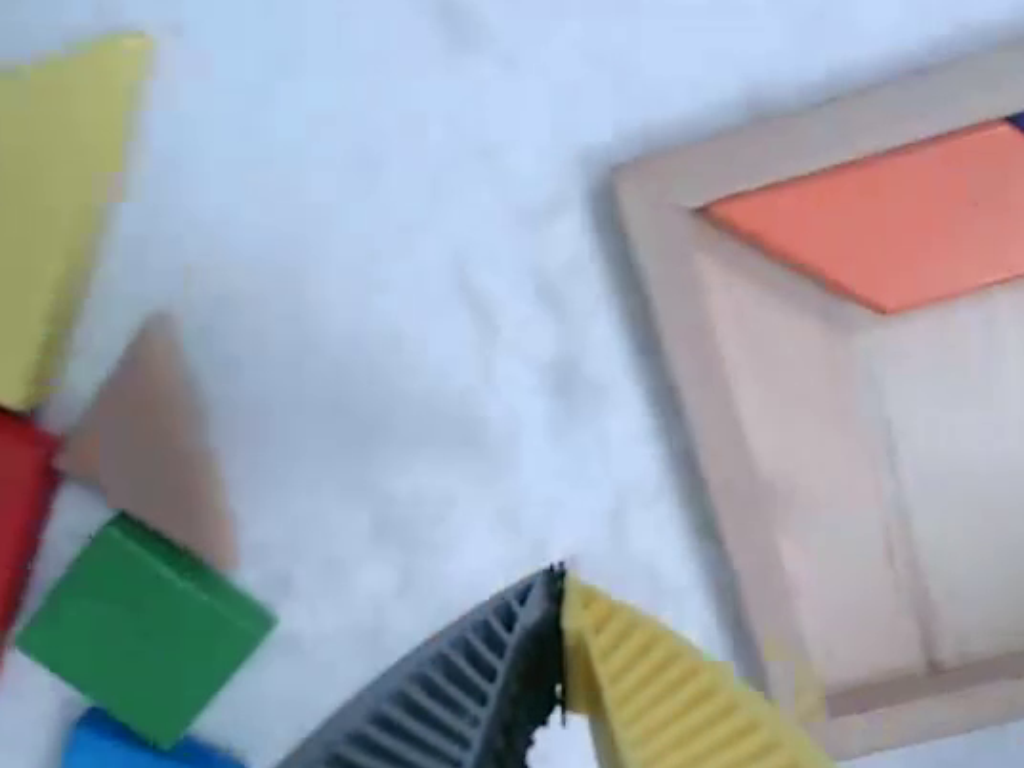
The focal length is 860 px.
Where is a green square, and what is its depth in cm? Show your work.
Pixel: (142, 627)
Opposite edges: (65, 573), (222, 685)
Size in pixels = √((222 − 65)² + (685 − 573)²) = 193 px
True size ≈ 3.6 cm
Distance = focal length × true size ÷ size in pixels = 860 × 3.6 ÷ 193 = 16.0 cm
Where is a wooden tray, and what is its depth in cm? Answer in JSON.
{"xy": [965, 490], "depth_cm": 16.7}
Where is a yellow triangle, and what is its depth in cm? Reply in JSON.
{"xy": [65, 104], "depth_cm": 13.8}
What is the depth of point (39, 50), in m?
0.143
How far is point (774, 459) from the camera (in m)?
0.164
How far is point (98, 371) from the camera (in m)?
0.160
